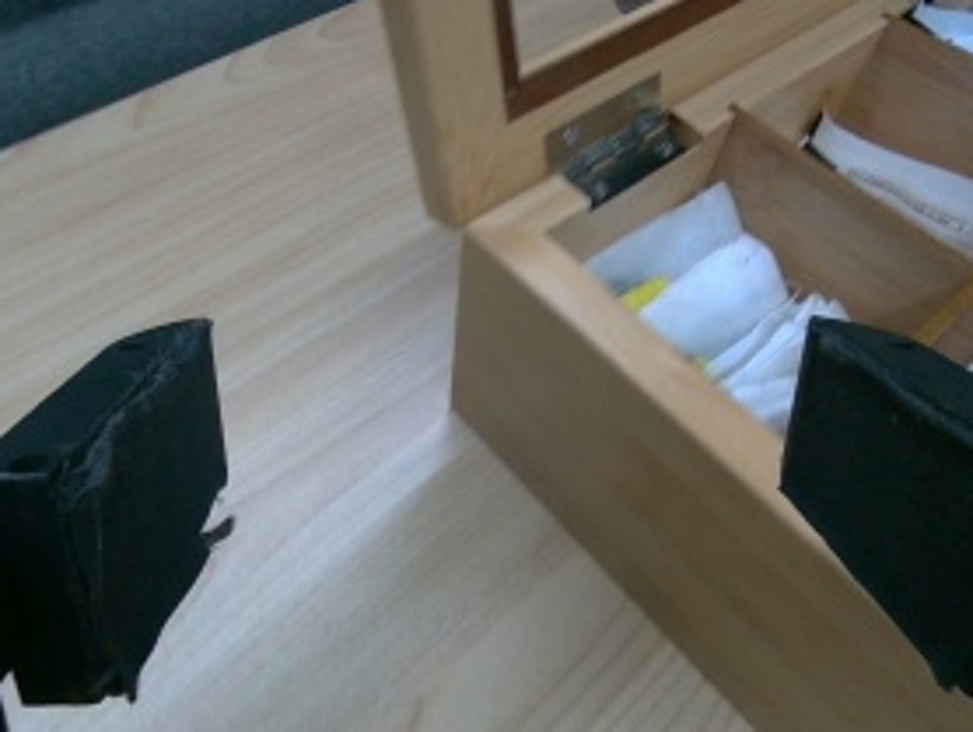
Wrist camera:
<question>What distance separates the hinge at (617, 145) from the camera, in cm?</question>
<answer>18.0 centimeters</answer>
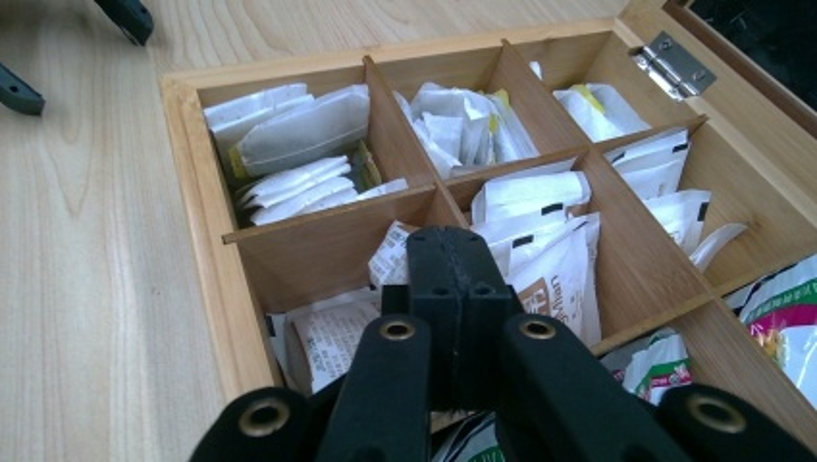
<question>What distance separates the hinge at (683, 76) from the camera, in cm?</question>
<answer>20.5 centimeters</answer>
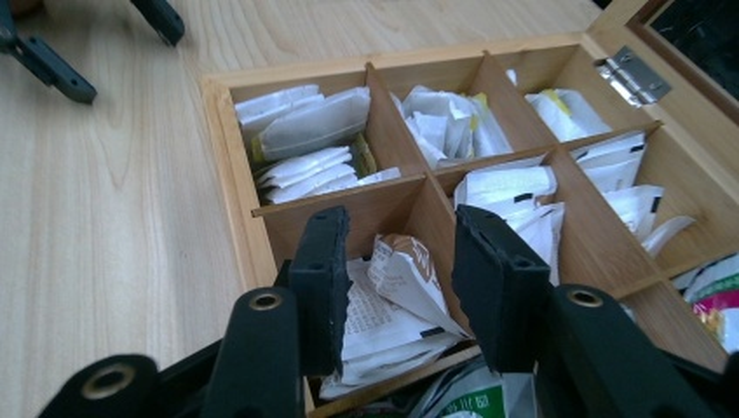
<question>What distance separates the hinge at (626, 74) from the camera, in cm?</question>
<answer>21.8 centimeters</answer>
